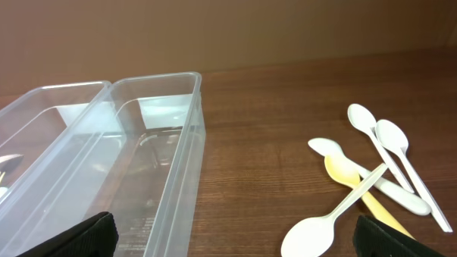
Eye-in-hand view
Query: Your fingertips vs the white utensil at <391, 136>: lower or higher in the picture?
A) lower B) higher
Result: A
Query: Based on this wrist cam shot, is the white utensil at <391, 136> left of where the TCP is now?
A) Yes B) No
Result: B
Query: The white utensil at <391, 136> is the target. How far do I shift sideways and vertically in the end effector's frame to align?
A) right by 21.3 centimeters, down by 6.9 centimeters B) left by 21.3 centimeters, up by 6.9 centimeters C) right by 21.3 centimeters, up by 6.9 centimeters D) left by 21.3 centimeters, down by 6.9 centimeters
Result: A
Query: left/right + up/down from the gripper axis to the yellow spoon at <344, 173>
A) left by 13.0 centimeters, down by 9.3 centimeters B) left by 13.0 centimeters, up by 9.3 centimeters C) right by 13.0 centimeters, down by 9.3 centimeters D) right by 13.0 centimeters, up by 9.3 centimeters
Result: C
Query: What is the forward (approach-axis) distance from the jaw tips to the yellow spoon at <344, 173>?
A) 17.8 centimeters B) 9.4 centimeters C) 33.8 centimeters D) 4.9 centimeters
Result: A
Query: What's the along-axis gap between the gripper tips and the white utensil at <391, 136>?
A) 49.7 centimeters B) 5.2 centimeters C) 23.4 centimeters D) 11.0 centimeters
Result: C
